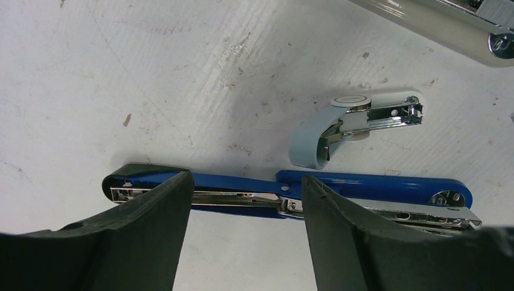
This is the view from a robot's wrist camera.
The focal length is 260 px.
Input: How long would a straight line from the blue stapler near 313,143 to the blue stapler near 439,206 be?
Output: Roughly 13.8 centimeters
